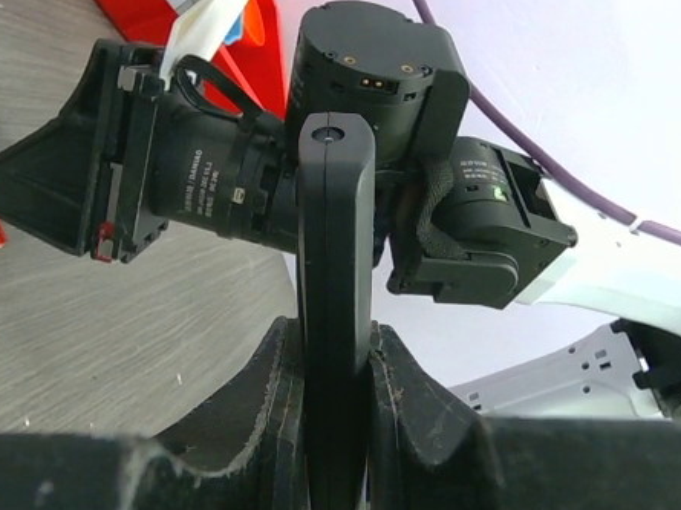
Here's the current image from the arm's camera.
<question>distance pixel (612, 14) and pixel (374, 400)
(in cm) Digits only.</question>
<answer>79.5</answer>
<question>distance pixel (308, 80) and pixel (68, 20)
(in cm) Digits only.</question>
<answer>31.4</answer>
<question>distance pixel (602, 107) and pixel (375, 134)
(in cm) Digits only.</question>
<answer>62.5</answer>
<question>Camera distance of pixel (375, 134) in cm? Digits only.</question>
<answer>23.9</answer>
